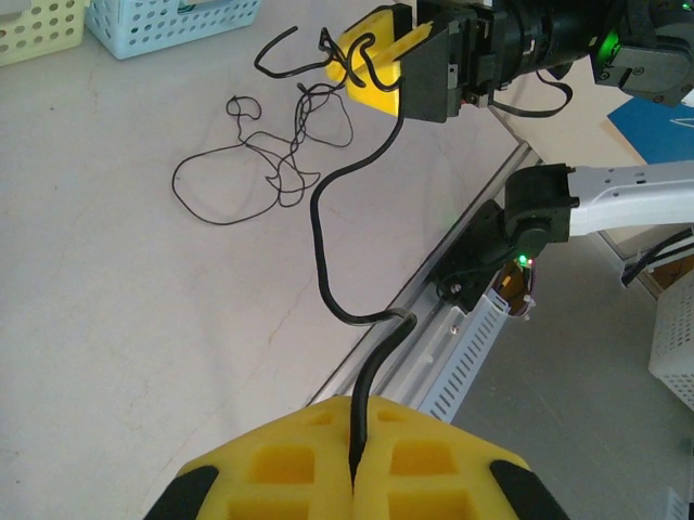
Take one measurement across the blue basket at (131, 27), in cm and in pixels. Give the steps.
Actual size ≈ 16.0 cm
Edge pixels: (89, 29), (233, 29)
Size in the image = 233 - 89 = 144 px
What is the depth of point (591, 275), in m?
0.700
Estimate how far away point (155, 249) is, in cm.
37.0
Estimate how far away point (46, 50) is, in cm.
38.3
